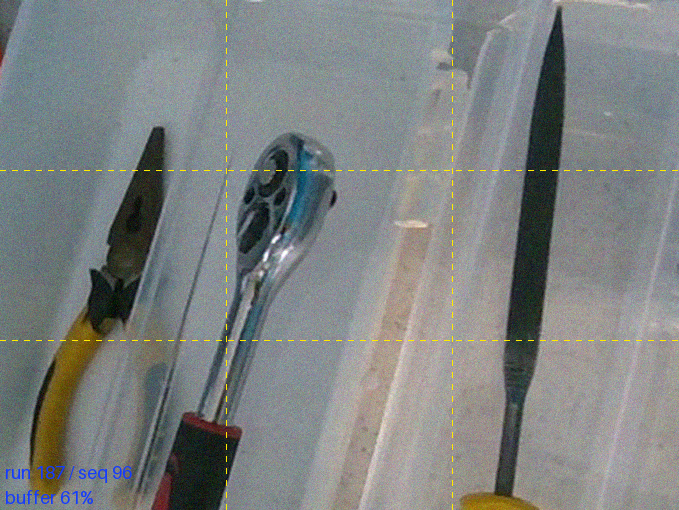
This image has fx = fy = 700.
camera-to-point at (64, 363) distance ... 0.28 metres.
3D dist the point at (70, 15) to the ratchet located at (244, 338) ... 0.16 metres.
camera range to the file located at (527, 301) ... 0.15 metres.
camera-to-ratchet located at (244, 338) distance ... 0.19 metres.
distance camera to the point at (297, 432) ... 0.27 metres.
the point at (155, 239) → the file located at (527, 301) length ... 0.18 metres.
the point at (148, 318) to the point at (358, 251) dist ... 0.09 metres.
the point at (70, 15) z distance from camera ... 0.27 metres.
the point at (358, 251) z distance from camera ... 0.28 metres.
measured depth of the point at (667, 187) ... 0.27 metres.
